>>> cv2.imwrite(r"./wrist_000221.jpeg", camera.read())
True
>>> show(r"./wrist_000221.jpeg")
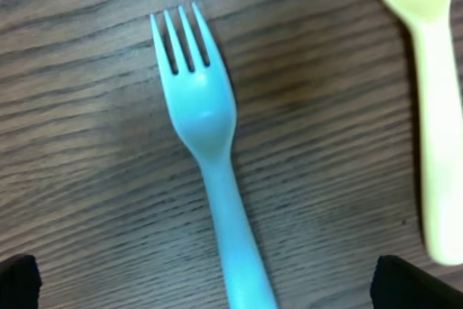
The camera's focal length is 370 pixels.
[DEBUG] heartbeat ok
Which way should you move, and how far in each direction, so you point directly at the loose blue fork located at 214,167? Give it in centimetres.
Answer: Right by 0.5 cm and up by 0.5 cm.
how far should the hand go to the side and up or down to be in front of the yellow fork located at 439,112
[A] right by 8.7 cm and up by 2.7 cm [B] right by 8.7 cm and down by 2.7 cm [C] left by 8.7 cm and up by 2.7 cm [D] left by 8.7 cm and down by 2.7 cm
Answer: [A] right by 8.7 cm and up by 2.7 cm
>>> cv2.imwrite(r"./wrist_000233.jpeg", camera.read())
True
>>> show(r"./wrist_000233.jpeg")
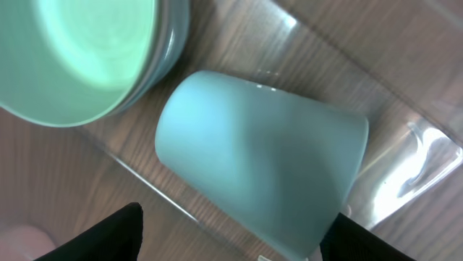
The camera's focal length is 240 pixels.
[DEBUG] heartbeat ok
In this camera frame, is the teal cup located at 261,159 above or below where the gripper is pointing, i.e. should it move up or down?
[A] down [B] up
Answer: [B] up
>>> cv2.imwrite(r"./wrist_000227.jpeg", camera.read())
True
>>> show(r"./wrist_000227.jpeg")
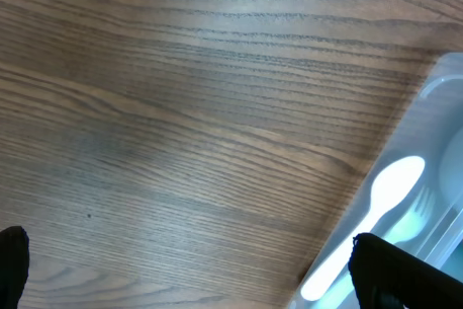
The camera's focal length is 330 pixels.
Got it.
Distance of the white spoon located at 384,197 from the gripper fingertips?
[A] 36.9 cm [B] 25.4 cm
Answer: [B] 25.4 cm
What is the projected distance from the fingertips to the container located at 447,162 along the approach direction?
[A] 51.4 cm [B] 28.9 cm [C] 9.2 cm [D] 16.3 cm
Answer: [D] 16.3 cm
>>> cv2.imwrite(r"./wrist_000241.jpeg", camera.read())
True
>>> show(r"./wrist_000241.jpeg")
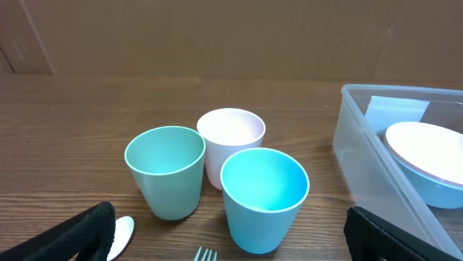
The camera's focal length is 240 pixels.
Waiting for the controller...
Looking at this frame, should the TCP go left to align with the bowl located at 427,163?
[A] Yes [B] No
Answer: [B] No
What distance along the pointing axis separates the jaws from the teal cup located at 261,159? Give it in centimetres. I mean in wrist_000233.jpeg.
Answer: 0.9 cm.
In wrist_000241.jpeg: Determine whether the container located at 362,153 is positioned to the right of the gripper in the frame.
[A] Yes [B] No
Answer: [A] Yes
